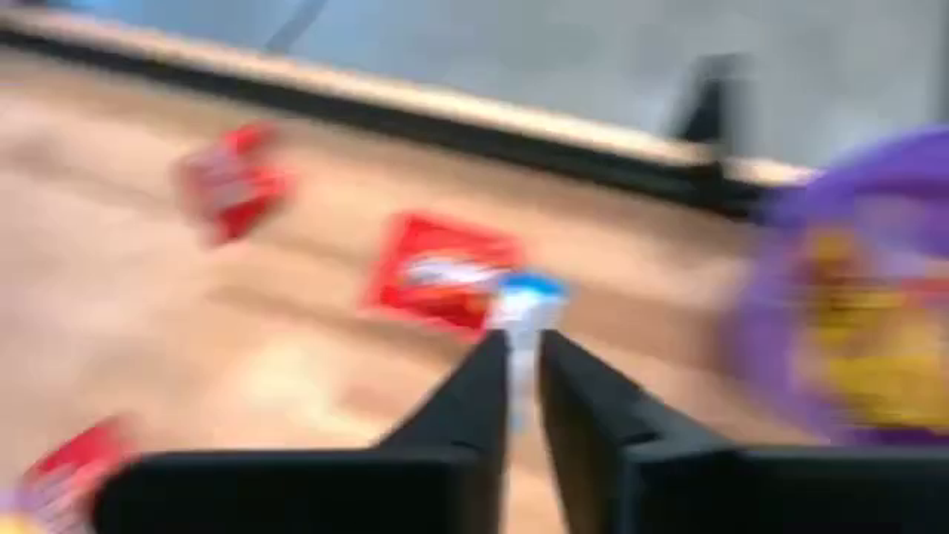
By how much, and which way, is the purple bowl seen at (894, 178) off to the side of the gripper? Answer: right 6.7 in
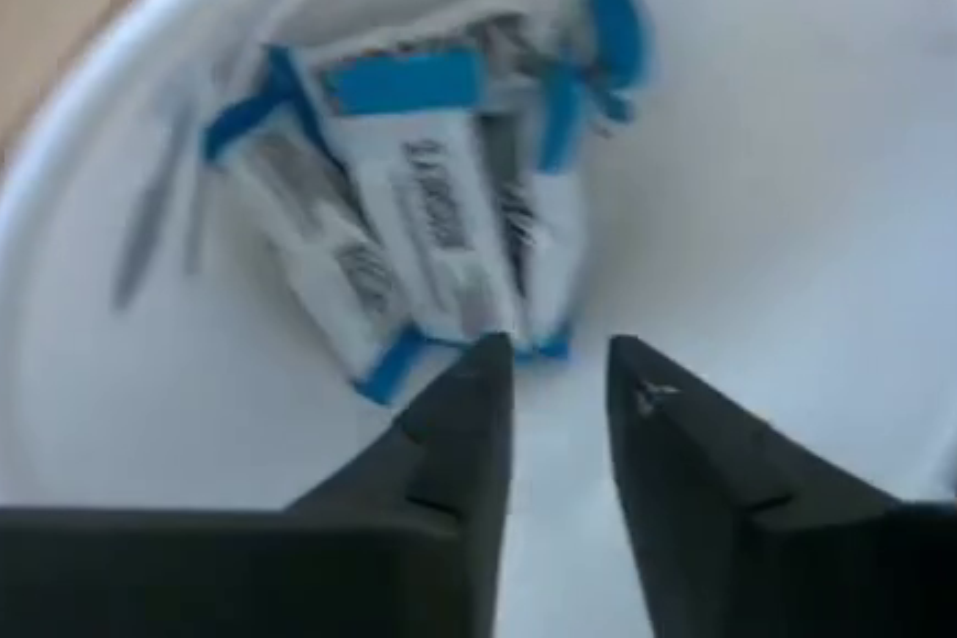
By how much, and which way, is the packet seen at (405, 95) off to the side of the gripper? Answer: left 1.2 in
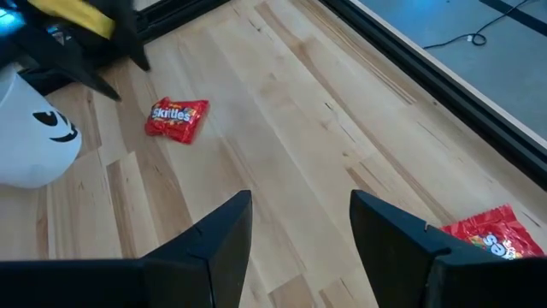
By how much, and which way, is the red packet seen at (492, 230) off to the side of the gripper? Answer: right 7.1 in
